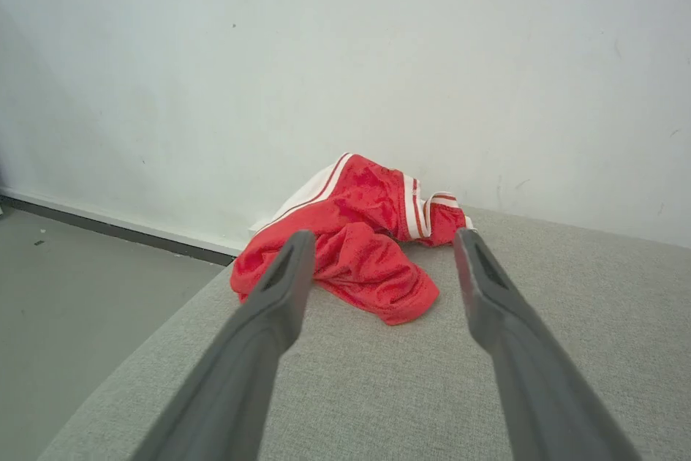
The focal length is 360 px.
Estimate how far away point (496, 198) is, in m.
0.666
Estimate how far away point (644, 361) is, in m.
0.272
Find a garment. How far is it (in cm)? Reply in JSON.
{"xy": [360, 241], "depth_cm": 31.3}
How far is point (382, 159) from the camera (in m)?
0.697
